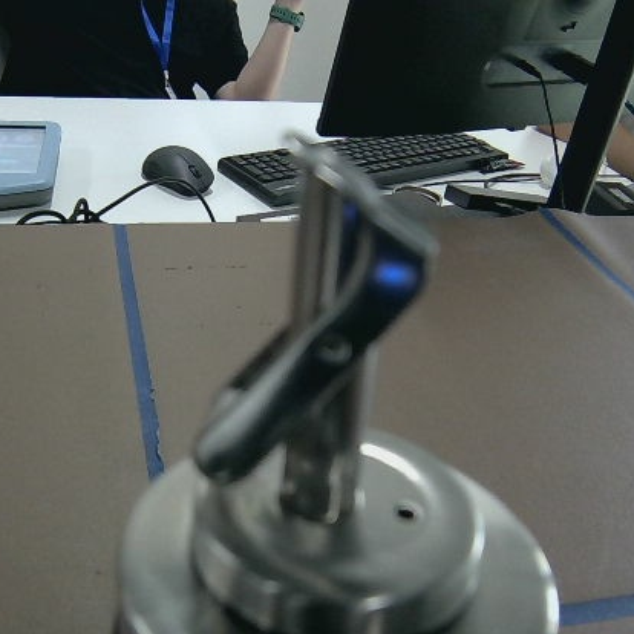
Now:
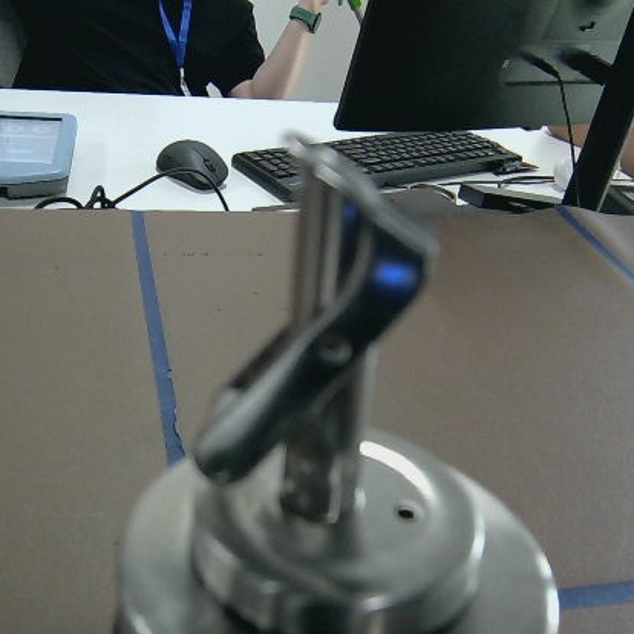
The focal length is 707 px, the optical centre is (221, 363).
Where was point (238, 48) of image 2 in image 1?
[223, 48]
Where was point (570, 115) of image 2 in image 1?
[553, 116]
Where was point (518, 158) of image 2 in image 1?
[504, 155]
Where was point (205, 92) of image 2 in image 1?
[192, 94]
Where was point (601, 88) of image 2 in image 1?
[583, 87]
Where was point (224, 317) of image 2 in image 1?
[207, 334]
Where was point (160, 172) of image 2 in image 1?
[145, 180]
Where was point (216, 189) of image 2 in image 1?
[201, 196]
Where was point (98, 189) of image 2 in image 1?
[81, 201]
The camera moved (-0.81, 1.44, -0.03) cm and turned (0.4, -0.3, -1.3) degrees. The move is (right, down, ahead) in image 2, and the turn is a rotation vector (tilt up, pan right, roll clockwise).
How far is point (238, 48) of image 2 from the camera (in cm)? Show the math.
Match in image 1: (223, 48)
Lens distortion: small
With the camera's turn undone = (223, 48) rotated by (-0.4, 0.3, 1.3) degrees = (234, 54)
Parallax in y = 54 - 48 = 6 px, too small to triangulate
Depth by eye ≈ 148.1 cm
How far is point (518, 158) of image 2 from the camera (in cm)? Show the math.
Match in image 1: (504, 155)
Lens distortion: small
With the camera's turn undone = (504, 155) rotated by (-0.4, 0.3, 1.3) degrees = (512, 166)
Parallax in y = 166 - 158 = 8 px, too small to triangulate
Depth by eye ≈ 107.5 cm
